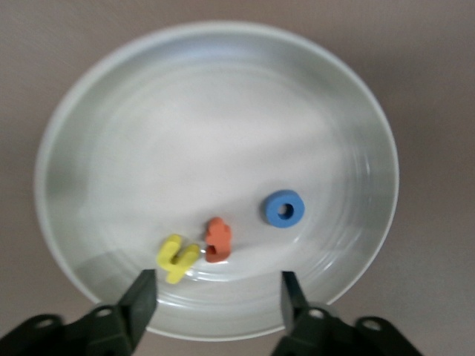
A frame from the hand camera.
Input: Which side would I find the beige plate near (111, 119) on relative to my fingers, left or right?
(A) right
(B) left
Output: B
